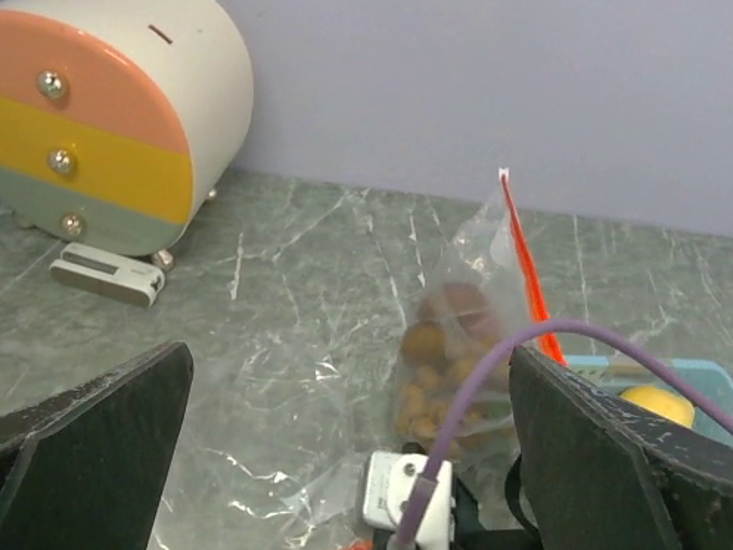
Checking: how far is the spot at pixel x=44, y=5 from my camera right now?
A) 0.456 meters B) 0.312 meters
A) 0.456 meters
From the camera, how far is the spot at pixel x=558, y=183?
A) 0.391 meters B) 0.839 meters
B) 0.839 meters
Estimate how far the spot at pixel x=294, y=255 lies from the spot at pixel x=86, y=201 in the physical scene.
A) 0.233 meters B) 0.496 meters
A) 0.233 meters
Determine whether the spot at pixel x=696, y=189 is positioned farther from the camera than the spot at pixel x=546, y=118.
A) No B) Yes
B) Yes
